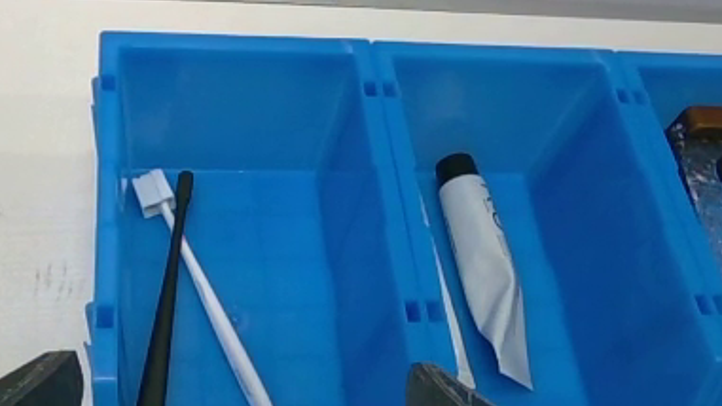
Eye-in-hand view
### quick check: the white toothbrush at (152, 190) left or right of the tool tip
left

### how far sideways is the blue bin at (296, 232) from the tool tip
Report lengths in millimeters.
21 millimeters to the right

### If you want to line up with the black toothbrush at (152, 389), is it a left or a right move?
left

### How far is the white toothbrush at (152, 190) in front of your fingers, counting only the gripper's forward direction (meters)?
approx. 0.258 meters

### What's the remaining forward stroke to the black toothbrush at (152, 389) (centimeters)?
approx. 13.4 centimeters

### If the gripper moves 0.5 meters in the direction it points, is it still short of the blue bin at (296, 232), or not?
no

